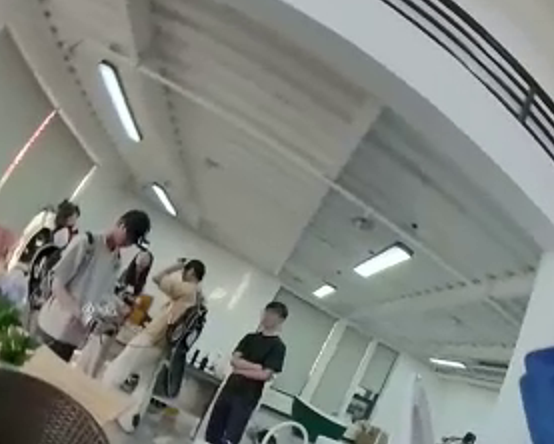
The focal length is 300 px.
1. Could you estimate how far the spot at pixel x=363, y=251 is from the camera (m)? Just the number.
3.76
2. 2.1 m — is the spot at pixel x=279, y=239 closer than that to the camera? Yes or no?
No
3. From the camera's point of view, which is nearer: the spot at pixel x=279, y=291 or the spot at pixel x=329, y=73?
spot at pixel x=329, y=73
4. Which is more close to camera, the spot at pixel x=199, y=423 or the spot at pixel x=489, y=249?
spot at pixel x=489, y=249
